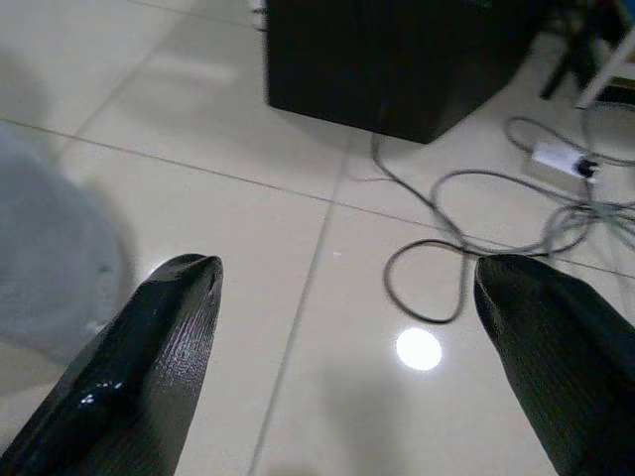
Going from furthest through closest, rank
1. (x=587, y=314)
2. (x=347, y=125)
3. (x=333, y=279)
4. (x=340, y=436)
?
(x=347, y=125) → (x=333, y=279) → (x=340, y=436) → (x=587, y=314)

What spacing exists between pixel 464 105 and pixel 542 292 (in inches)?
35.90

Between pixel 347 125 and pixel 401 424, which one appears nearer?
pixel 401 424

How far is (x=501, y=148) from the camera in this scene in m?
0.91

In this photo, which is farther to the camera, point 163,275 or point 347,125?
point 347,125

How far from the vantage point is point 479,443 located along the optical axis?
1.866 ft

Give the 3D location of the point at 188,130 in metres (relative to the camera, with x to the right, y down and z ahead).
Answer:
(-0.280, -0.231, 0.885)

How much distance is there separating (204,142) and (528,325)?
0.86m

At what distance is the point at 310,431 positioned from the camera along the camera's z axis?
0.56 m

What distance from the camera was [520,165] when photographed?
0.88 m

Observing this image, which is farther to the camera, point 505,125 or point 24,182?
point 505,125

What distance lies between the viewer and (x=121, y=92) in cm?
94.0

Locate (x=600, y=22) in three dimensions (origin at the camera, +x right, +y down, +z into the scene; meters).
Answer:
(0.642, -0.483, 0.916)

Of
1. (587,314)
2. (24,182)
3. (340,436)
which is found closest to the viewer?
(587,314)

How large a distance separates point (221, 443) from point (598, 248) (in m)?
0.75

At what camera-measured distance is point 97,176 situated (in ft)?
2.64

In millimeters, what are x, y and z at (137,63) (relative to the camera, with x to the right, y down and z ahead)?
(-442, -428, 1003)

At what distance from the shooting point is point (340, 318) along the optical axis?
2.168 ft

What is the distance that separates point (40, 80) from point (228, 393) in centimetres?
86.3

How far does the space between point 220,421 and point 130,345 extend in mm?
564

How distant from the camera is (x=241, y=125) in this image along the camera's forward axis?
90.2cm

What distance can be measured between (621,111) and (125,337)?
128.0 centimetres

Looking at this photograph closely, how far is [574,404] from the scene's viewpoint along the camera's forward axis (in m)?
0.07
